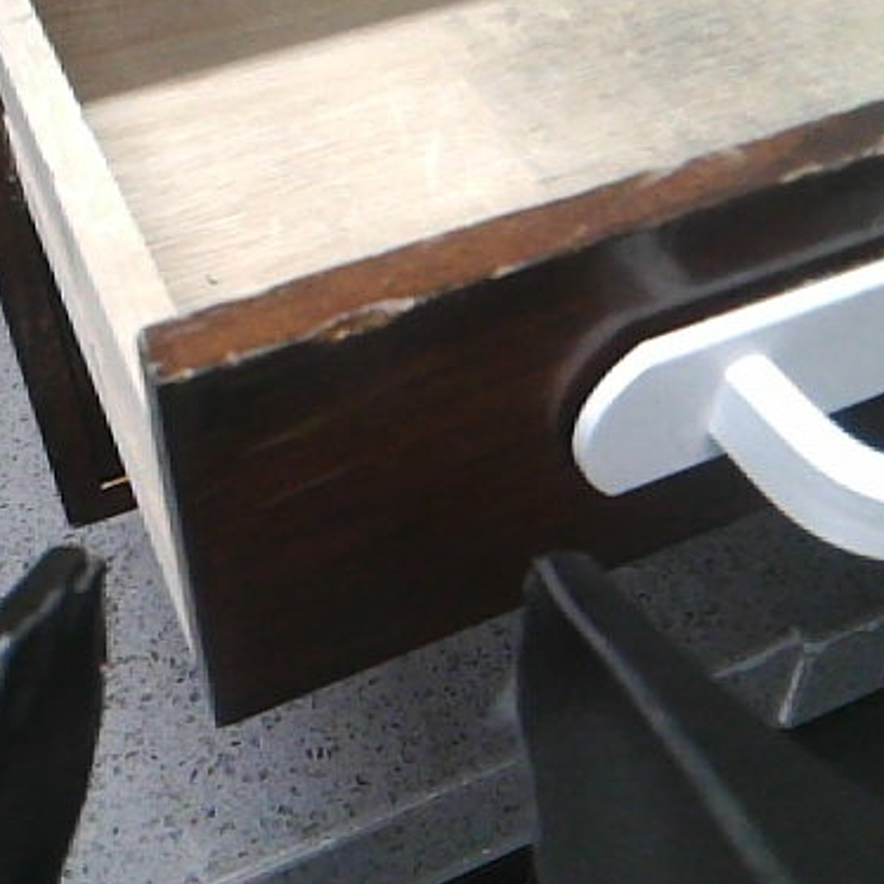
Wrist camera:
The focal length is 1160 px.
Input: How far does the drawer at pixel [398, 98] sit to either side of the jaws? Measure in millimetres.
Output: 25 mm to the right.
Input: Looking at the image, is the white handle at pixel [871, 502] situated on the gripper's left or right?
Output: Right.
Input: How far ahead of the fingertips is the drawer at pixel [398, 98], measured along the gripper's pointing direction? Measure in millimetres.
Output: 202 mm.
